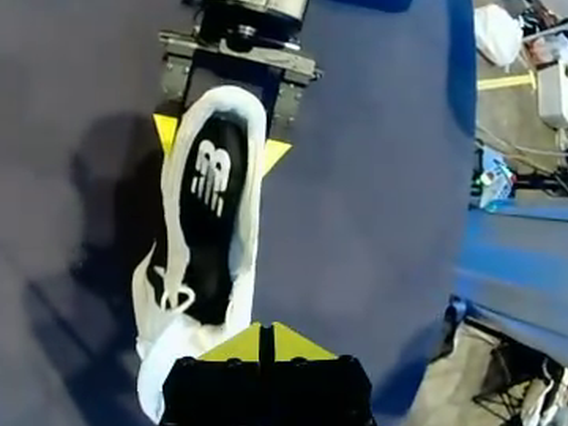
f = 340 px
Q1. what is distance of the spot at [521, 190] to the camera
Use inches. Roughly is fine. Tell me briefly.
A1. The z-distance from the camera to the spot at [521, 190] is 42 inches.

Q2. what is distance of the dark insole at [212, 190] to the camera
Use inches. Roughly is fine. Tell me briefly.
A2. The z-distance from the camera to the dark insole at [212, 190] is 11 inches.

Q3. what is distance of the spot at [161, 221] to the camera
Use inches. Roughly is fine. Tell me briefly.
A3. The z-distance from the camera to the spot at [161, 221] is 12 inches.

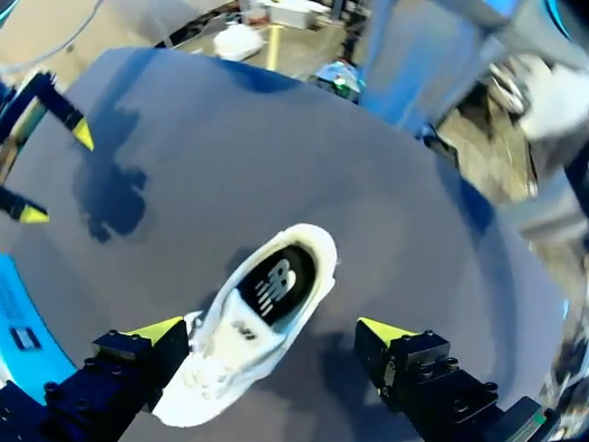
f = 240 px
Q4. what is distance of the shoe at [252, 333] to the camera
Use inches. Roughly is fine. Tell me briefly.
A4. The z-distance from the camera to the shoe at [252, 333] is 7 inches.

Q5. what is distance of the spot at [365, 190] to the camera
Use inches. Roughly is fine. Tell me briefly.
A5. The z-distance from the camera to the spot at [365, 190] is 13 inches.

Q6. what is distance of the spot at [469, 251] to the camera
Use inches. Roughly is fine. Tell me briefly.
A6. The z-distance from the camera to the spot at [469, 251] is 12 inches.

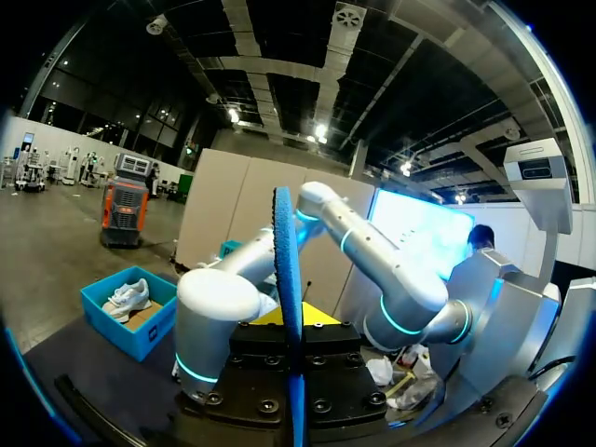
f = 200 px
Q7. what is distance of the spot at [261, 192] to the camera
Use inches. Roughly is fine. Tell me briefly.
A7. The z-distance from the camera to the spot at [261, 192] is 94 inches.

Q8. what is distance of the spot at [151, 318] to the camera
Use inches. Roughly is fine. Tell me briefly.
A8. The z-distance from the camera to the spot at [151, 318] is 18 inches.

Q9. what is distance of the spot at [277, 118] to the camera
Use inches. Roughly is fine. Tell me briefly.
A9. The z-distance from the camera to the spot at [277, 118] is 230 inches.

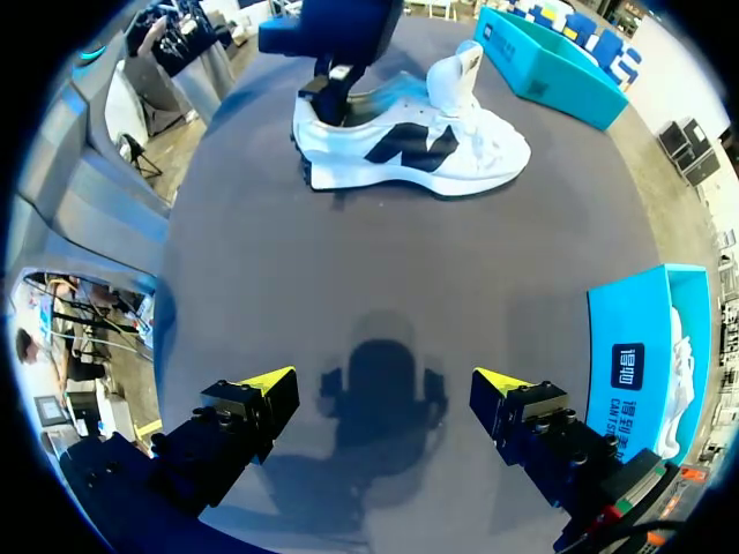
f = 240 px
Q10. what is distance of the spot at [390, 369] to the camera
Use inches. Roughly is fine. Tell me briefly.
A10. The z-distance from the camera to the spot at [390, 369] is 9 inches.

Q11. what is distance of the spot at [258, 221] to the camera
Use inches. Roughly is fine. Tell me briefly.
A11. The z-distance from the camera to the spot at [258, 221] is 11 inches.

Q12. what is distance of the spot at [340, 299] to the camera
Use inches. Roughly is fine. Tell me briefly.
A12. The z-distance from the camera to the spot at [340, 299] is 10 inches.

